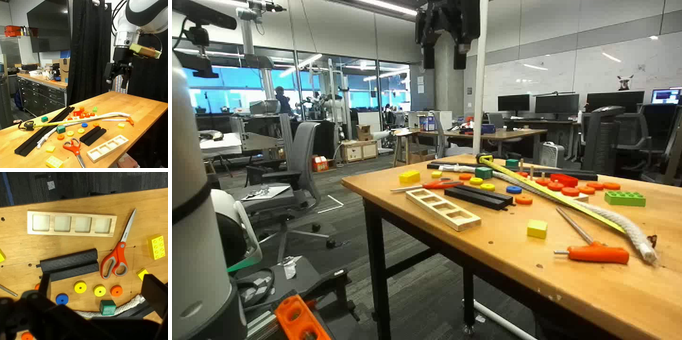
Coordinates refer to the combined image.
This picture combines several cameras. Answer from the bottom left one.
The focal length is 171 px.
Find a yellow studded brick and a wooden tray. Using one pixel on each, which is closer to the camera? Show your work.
Yellow studded brick: pixel (157, 247), depth: about 46.3 cm
Wooden tray: pixel (71, 234), depth: about 41.7 cm
Comparison: 41.7 < 46.3
Closer to the camera: wooden tray
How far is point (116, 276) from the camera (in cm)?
50.6
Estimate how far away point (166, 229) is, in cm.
46.8
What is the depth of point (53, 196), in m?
1.244
